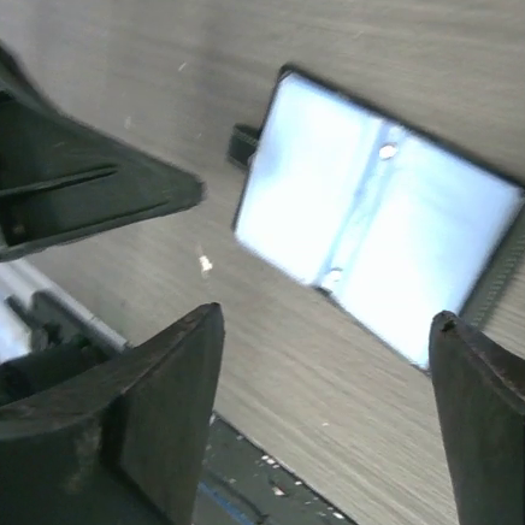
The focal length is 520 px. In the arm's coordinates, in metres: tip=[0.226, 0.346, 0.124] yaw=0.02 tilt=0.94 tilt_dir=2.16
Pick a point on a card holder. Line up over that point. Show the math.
Card holder: at (395, 225)
Where the gripper would land: (460, 277)
Offset right in the image: about -0.035 m
Offset up in the image: about 0.021 m
Image right, in the arm's axes = (cos(yaw), sin(yaw)) = (cos(0.02), sin(0.02)) = (1.000, 0.020)
Image up, in the arm's axes = (-sin(yaw), cos(yaw)) = (-0.020, 1.000)
Move = offset right * image right + offset up * image up = -0.035 * (1.000, 0.020) + 0.021 * (-0.020, 1.000) = (-0.035, 0.020) m
Target = tip + move = (0.226, 0.346) + (-0.035, 0.020) = (0.191, 0.366) m
Length of the move = sqrt((-0.035)^2 + 0.020^2) = 0.040 m
Already lined up (within 0.02 m)? 0.040 >= 0.02, so no
